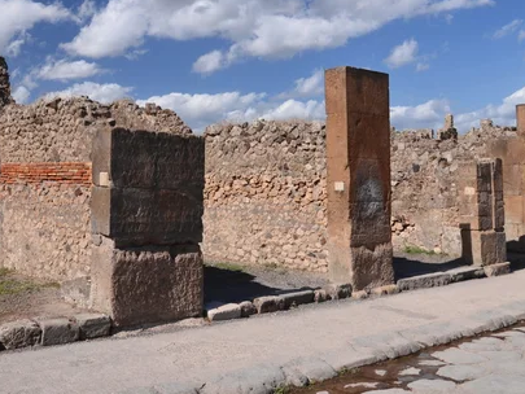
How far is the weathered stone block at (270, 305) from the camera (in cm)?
759.0
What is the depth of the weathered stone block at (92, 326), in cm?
626.6
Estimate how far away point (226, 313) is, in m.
7.156
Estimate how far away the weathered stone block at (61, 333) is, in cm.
607.4
